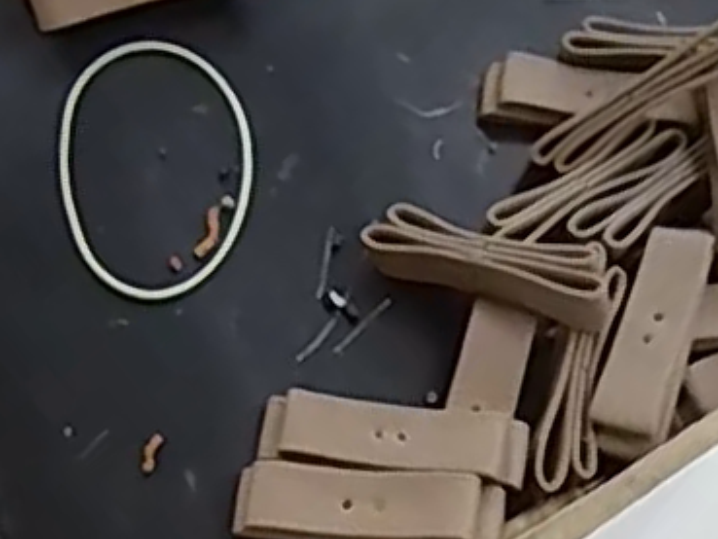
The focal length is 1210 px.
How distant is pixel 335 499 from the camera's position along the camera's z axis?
30.2 cm

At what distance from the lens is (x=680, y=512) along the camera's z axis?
0.903ft

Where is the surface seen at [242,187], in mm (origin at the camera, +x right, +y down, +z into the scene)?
(-34, -24, 350)

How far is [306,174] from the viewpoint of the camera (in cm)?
35.5

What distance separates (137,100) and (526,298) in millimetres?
131

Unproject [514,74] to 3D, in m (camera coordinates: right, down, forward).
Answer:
(0.046, -0.058, 0.359)

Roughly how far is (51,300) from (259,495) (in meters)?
0.08

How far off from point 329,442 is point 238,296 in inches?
2.11

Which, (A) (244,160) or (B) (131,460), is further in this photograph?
(A) (244,160)

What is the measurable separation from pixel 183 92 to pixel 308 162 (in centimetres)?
4.4

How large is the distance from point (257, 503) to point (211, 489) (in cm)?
2.0

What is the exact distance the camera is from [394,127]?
14.24 inches

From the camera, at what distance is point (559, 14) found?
37.5 cm

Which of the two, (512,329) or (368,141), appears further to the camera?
(368,141)

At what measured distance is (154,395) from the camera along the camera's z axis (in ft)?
1.06

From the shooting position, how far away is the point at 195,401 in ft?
1.06

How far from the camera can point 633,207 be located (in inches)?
13.24

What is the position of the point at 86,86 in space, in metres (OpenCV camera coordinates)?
(-0.082, -0.055, 0.359)

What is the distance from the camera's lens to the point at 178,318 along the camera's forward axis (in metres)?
0.33

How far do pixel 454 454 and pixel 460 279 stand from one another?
1.94 inches

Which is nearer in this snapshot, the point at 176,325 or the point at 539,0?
the point at 176,325
